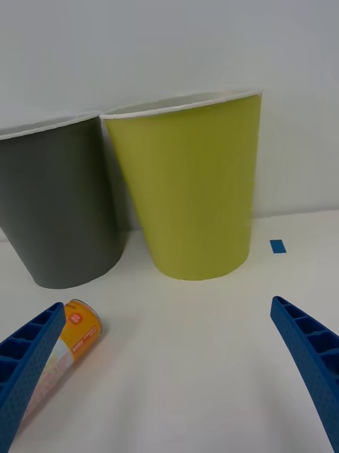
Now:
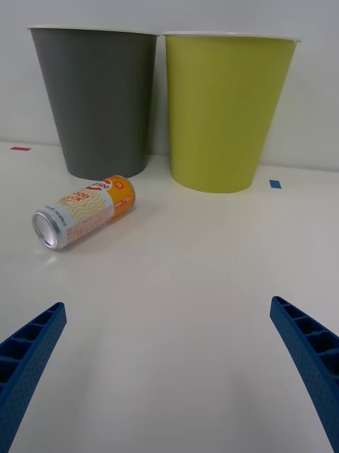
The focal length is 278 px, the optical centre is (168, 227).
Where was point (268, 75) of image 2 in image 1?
[235, 140]
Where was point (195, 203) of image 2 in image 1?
[183, 304]
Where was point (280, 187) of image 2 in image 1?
[283, 250]
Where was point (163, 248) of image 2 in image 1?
[141, 408]
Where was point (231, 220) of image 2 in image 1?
[229, 327]
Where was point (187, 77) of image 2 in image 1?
[137, 161]
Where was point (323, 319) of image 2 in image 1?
out of view
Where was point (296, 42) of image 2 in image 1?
[260, 93]
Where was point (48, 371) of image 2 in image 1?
out of view
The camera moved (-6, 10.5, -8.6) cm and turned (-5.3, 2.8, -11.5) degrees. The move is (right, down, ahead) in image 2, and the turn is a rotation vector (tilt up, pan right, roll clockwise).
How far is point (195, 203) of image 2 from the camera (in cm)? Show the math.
Same point in image 1: (183, 304)
Lens distortion: small
Corrected for the turn = (183, 304) rotated by (5.3, -2.8, 11.5) degrees = (157, 277)
Parallax in y = 277 - 203 = 74 px
Pixels from centre = 277 - 227 = 50 px
Depth = (focal length * move down - pixels from centre * move ahead) / parallax = (278 * 10.5 - 50 * (-8.6)) / 74 = (2919 - (-430)) / 74 = 3349 / 74 = 45.3 cm
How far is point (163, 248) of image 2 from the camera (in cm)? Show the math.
Same point in image 1: (141, 408)
Lens distortion: small
Corrected for the turn = (141, 408) rotated by (5.3, -2.8, 11.5) degrees = (97, 365)
Parallax in y = 365 - 248 = 117 px
Pixels from centre = 365 - 227 = 138 px
Depth = (focal length * move down - pixels from centre * move ahead) / parallax = (278 * 10.5 - 138 * (-8.6)) / 117 = (2919 - (-1186.8)) / 117 = 4105.8 / 117 = 35.1 cm
